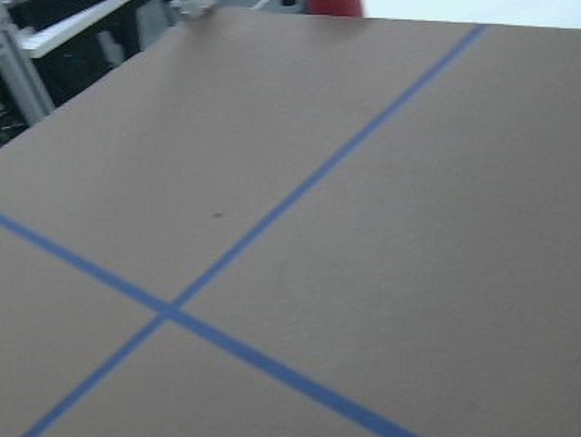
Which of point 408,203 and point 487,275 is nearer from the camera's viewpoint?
point 487,275

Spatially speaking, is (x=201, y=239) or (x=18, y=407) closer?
(x=18, y=407)

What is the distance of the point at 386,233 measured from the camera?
0.47 m

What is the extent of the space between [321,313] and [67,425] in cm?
16.9

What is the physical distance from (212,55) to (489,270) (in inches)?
18.40

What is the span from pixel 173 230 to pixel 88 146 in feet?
0.68

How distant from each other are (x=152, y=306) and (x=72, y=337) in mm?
61

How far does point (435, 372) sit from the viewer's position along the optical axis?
37.1 cm

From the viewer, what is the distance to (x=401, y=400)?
361mm

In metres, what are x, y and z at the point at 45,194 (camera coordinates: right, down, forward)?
(-0.230, -0.023, 0.637)

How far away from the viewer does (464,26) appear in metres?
0.67

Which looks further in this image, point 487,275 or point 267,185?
point 267,185

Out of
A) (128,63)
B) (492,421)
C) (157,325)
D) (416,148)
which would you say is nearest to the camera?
(492,421)

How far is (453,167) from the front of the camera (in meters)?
0.51

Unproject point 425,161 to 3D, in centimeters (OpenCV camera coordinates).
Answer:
(9.8, -4.1, 52.0)

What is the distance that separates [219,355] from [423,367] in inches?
4.83

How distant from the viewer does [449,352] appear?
378 mm

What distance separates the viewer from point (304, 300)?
438 millimetres

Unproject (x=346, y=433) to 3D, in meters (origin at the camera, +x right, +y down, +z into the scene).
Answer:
(0.029, 0.110, 0.354)

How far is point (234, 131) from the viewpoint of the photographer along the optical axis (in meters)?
0.63

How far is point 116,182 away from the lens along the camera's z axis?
0.62m

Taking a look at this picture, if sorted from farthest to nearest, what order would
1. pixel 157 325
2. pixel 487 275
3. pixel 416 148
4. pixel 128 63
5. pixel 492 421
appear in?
pixel 128 63 > pixel 416 148 > pixel 157 325 > pixel 487 275 > pixel 492 421

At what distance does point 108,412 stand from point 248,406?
0.295 feet
